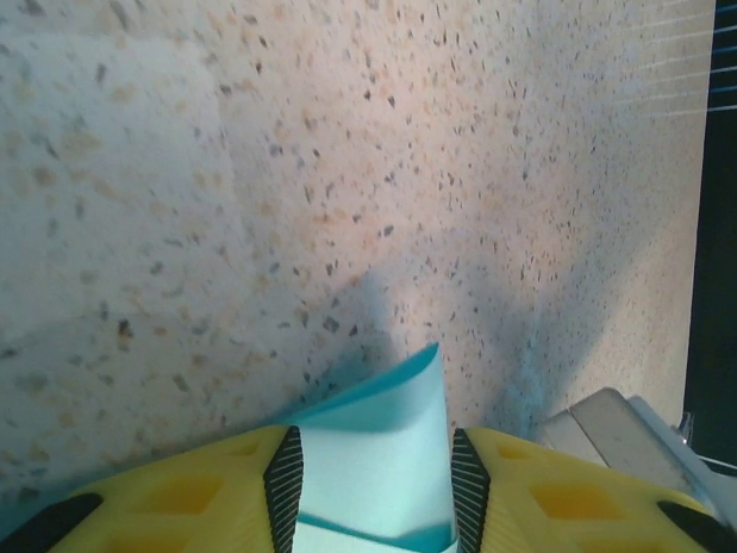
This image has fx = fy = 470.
Between the spot at pixel [400, 267] and the spot at pixel [622, 293], what's closest to the camera?

spot at pixel [400, 267]

How far away does the light-blue paper at [376, 439] sit from the point where this was shot? I need it in mm.

112

Please determine whether the spot at pixel [139, 169] is closer to the camera than the spot at pixel [469, 349]. Answer yes or no.

yes

